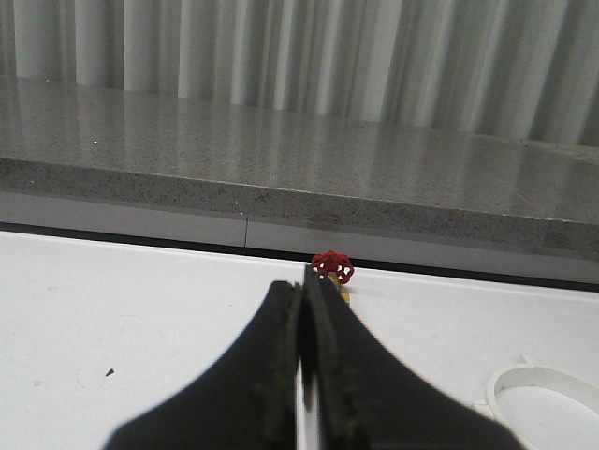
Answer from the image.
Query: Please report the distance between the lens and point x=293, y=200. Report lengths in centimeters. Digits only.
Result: 56.9
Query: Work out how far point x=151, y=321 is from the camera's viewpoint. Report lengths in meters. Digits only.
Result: 0.446
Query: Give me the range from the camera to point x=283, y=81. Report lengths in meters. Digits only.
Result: 1.074
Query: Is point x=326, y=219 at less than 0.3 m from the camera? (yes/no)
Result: No
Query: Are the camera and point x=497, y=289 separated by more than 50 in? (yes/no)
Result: No
